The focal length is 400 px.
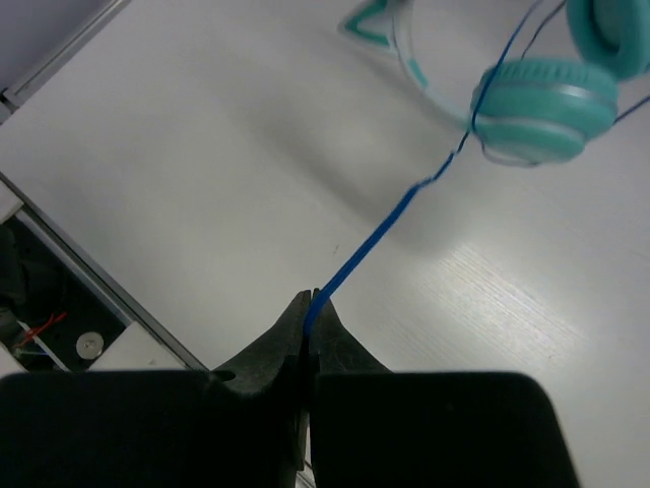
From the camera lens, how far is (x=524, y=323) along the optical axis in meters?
0.414

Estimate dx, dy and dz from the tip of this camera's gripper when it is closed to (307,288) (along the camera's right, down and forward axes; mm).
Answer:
(-16, 25, 287)

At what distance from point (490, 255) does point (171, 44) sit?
0.470m

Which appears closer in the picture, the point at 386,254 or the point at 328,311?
the point at 328,311

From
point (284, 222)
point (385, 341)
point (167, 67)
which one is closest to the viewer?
point (385, 341)

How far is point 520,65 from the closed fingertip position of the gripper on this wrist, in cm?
21.5

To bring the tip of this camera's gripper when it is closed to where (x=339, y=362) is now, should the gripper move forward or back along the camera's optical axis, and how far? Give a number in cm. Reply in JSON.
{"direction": "back", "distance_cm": 6.8}

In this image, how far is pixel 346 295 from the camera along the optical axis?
431 mm

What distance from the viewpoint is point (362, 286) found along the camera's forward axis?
1.419ft

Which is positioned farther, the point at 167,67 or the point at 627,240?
the point at 167,67

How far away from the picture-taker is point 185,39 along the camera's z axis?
51.2 centimetres

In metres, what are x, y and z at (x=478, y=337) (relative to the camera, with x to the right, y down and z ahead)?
(0.157, 0.093, 0.414)

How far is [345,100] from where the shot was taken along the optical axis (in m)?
0.481

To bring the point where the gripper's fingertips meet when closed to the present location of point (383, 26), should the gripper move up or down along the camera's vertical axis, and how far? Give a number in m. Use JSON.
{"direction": "up", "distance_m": 0.180}

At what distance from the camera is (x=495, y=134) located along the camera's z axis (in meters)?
0.269

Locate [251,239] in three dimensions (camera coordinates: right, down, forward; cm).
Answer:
(-8.5, -0.9, 45.0)

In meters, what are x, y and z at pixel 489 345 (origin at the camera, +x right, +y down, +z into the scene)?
(0.167, 0.101, 0.412)

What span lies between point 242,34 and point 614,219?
49.2cm

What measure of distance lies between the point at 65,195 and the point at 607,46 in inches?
21.58

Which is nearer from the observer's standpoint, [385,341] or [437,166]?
[385,341]

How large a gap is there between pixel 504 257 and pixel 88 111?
20.67 inches

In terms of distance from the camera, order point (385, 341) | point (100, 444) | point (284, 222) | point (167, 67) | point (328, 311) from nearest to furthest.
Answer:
point (100, 444) → point (328, 311) → point (385, 341) → point (284, 222) → point (167, 67)

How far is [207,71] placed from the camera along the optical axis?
0.499 m

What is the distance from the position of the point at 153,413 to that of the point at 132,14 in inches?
25.05

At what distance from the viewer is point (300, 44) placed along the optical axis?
0.501 meters

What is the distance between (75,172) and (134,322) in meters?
0.200

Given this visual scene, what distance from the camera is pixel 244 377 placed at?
0.236 ft
